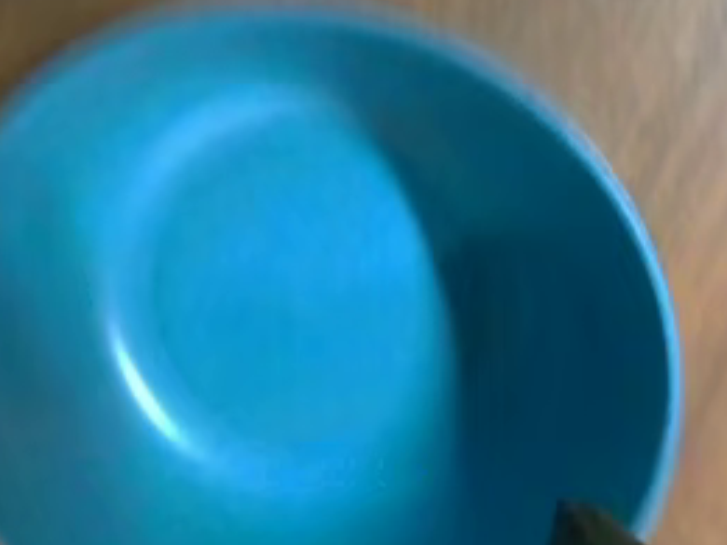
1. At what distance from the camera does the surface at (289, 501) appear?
28 centimeters.
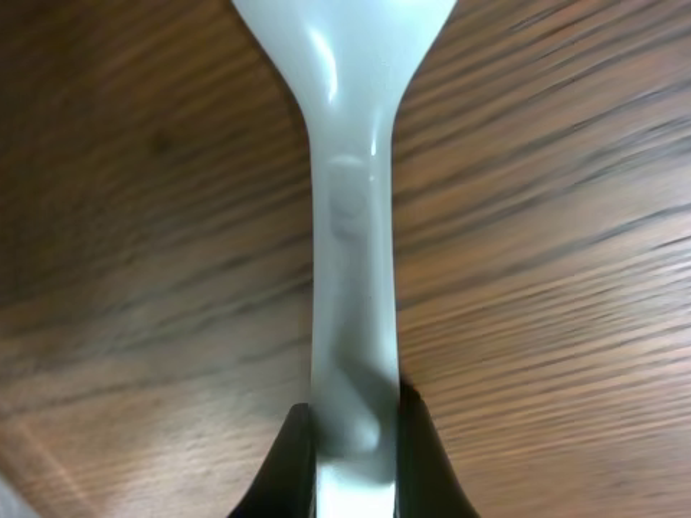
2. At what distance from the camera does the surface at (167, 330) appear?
10 centimeters.
